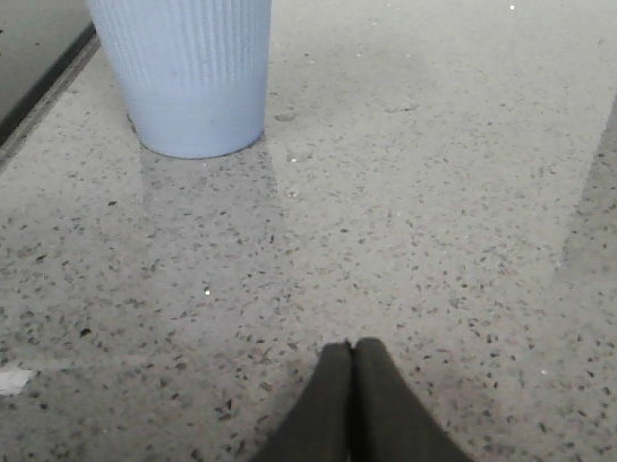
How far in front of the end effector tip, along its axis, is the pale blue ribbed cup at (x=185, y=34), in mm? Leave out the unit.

115

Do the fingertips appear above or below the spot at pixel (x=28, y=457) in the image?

Above.

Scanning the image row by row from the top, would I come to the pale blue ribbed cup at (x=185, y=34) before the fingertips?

Yes.

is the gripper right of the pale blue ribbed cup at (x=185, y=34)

Yes.

